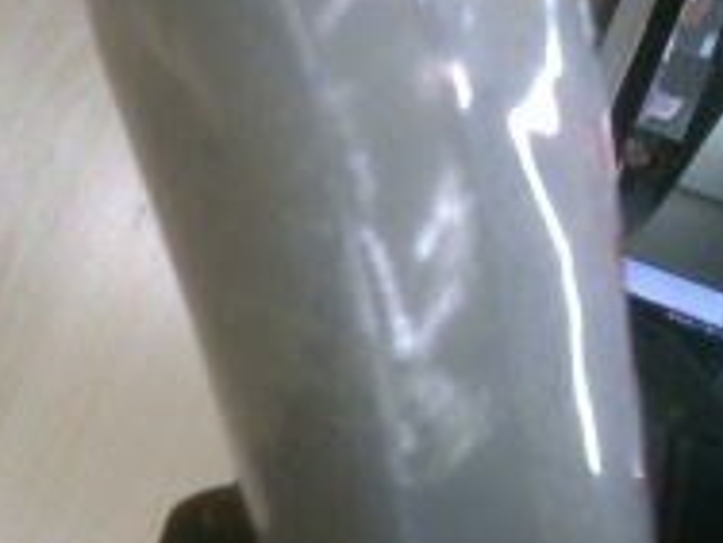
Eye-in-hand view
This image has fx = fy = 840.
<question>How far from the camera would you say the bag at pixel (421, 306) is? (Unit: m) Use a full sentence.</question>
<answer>The estimated depth of the bag at pixel (421, 306) from the camera is 0.051 m.</answer>
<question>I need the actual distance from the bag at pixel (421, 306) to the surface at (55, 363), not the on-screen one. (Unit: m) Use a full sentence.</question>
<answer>The distance separating the bag at pixel (421, 306) and the surface at (55, 363) is roughly 0.291 m.</answer>
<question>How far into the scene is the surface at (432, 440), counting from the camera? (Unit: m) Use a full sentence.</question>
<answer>The estimated depth of the surface at (432, 440) from the camera is 0.052 m.</answer>
